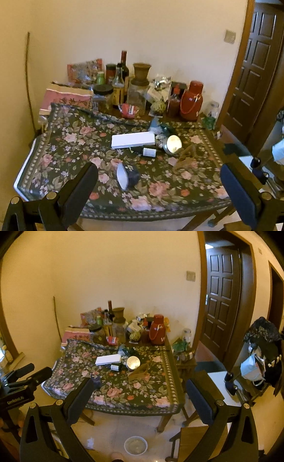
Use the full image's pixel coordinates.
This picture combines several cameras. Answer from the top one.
* **camera range to the spot at 61,122:** 559 millimetres
* **depth to the white label seen at 146,151:** 478 millimetres
* **the red thermos seen at 191,104 depth value:** 658 millimetres
* **range the crumpled brown paper bag seen at 187,157 to the flat white box seen at 133,140:** 200 millimetres
